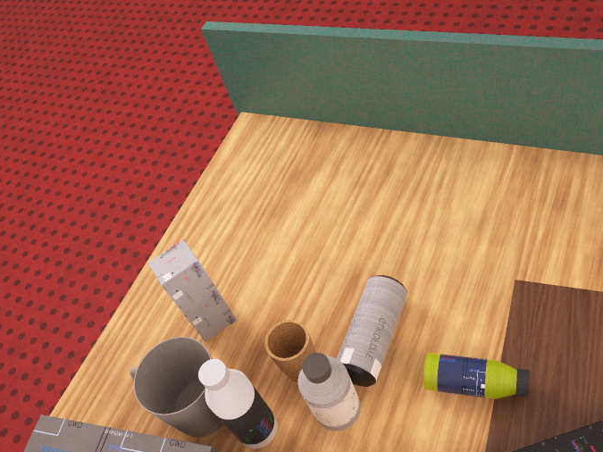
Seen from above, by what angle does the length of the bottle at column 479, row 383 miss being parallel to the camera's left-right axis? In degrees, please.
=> 14
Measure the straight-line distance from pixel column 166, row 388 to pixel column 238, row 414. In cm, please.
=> 15.9
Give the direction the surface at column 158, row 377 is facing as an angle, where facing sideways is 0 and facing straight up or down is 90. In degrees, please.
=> 5
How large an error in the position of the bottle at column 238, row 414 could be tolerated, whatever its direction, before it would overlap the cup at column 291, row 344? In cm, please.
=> 4.1
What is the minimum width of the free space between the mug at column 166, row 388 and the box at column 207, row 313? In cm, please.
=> 4.5
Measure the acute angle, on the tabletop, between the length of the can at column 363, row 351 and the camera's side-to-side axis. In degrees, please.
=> 67
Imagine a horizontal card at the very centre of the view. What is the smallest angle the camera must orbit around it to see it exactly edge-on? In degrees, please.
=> 50
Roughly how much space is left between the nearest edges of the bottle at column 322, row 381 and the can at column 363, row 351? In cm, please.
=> 0.5
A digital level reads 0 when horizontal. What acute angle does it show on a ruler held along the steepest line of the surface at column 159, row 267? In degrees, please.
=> 0
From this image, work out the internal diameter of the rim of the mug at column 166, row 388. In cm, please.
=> 9.5
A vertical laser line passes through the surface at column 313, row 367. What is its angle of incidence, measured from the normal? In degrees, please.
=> 0
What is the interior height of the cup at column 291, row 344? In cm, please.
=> 7.0
